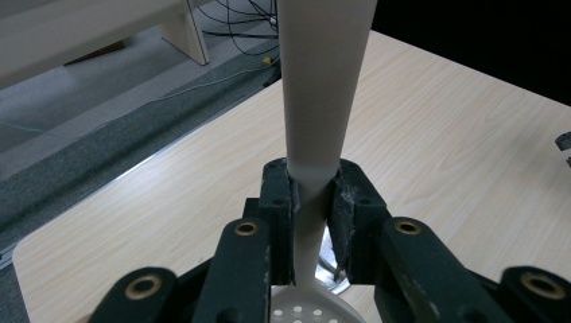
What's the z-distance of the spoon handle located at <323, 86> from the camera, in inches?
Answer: The distance between the lens and the spoon handle located at <323, 86> is 2.7in.
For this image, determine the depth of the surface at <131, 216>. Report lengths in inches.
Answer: The surface at <131, 216> appears at a camera distance of 17.6in.
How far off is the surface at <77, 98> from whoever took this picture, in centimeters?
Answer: In camera coordinates, the surface at <77, 98> has a depth of 208.8cm.
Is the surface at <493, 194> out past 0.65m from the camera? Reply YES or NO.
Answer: NO
